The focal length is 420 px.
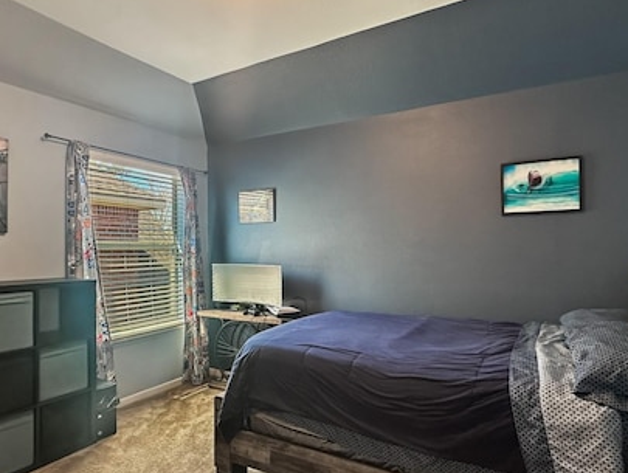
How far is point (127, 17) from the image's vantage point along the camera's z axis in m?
2.48

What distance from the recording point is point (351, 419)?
199 centimetres

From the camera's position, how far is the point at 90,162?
323 cm

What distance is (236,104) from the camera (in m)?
3.84

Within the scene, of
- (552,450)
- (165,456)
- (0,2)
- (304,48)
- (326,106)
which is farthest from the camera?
(326,106)

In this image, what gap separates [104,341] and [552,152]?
355 centimetres

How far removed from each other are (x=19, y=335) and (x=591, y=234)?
370 cm

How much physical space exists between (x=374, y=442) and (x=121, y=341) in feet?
7.78

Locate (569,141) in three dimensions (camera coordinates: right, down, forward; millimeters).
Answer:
(1727, -648, 3064)

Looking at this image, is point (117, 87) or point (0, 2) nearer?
point (0, 2)

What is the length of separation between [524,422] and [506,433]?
0.09 meters

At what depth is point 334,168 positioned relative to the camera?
387 centimetres

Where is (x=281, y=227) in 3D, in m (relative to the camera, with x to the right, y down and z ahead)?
(-0.35, -0.09, 4.13)

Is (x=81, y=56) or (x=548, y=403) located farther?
(x=81, y=56)

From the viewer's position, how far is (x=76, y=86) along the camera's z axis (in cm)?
293

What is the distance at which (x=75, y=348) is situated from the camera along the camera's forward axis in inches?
105

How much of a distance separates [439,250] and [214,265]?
2074 mm

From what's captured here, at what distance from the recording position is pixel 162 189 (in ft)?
12.8

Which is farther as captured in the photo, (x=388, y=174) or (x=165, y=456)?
(x=388, y=174)

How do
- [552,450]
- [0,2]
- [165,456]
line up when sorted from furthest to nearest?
1. [165,456]
2. [0,2]
3. [552,450]

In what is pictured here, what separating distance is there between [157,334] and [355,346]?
7.42ft

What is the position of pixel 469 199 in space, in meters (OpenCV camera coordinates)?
(1.16, -0.28, 3.35)

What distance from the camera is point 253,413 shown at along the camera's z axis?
2.28 meters
